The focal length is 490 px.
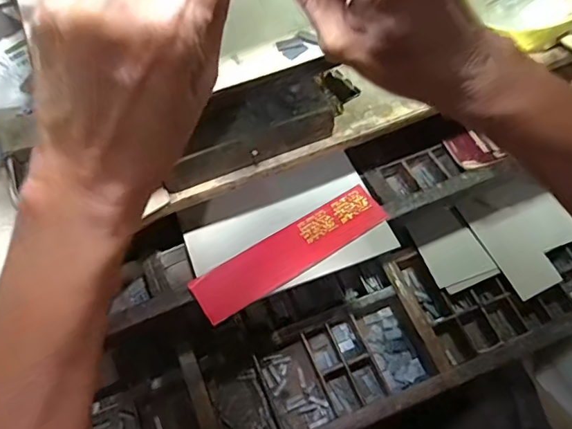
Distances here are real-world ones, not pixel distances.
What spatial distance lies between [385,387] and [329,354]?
0.233ft

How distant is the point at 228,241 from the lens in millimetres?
509

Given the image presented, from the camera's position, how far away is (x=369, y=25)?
0.825ft

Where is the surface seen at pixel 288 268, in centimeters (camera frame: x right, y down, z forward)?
(0.3, 5.5, 49.8)

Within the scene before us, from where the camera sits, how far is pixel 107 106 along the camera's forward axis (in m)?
0.212

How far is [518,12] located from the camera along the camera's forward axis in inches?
20.31

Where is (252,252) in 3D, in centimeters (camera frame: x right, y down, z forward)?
(-3.5, 3.9, 50.4)

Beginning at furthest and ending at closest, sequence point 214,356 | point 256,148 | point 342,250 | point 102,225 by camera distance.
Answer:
point 214,356 → point 342,250 → point 256,148 → point 102,225

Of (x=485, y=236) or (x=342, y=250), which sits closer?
(x=342, y=250)

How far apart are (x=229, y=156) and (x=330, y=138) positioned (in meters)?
0.109

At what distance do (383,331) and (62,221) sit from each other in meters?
0.454

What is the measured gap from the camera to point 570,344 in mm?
908

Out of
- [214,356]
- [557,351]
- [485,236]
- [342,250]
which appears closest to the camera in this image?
[342,250]

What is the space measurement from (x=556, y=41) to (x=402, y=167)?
0.673 ft

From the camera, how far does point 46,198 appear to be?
0.225 meters

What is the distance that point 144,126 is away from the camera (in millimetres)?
223

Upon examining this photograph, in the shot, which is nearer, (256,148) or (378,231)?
(256,148)

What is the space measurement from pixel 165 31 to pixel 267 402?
1.499ft

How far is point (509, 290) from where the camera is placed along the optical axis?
0.598 metres

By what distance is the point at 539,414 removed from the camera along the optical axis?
0.603 meters

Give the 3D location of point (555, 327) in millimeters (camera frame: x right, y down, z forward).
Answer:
(305, 128, 566)

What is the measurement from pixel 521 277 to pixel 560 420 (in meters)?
0.645

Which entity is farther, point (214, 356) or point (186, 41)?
point (214, 356)
